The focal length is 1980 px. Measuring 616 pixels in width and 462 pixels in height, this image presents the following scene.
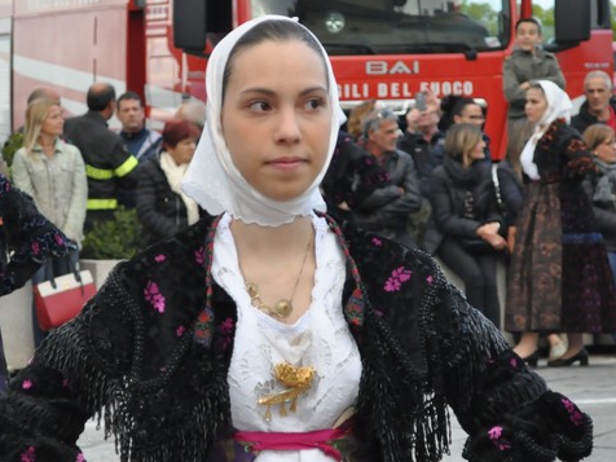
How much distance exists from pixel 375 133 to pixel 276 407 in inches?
421

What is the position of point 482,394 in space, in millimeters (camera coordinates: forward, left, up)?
(3198, -280, -263)

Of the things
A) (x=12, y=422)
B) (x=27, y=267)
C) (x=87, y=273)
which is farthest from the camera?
(x=87, y=273)

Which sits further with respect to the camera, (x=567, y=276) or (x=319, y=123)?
(x=567, y=276)

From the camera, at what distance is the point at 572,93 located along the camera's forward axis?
696 inches

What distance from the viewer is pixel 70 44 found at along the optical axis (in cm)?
2075

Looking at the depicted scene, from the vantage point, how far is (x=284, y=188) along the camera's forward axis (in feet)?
10.2

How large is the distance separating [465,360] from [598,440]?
7.12m

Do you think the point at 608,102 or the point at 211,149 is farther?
the point at 608,102

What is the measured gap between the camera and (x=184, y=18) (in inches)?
623

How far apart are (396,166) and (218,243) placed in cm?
1066

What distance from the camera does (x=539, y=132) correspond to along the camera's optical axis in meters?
13.3

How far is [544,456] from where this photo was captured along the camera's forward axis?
3.14 meters

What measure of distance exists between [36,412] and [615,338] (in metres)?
11.7

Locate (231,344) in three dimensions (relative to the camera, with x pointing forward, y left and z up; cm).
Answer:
(313, 12, -18)

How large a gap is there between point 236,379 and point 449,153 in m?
10.9

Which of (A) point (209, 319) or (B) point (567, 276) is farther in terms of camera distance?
(B) point (567, 276)

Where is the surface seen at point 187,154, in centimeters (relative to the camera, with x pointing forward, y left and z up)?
(1364, 83, 53)

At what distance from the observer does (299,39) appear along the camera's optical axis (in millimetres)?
3120

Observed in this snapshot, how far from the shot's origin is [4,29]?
2357 cm

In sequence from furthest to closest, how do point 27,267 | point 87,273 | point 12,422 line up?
point 87,273, point 27,267, point 12,422

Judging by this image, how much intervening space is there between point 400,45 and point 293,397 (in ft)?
44.4

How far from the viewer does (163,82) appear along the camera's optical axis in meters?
18.0
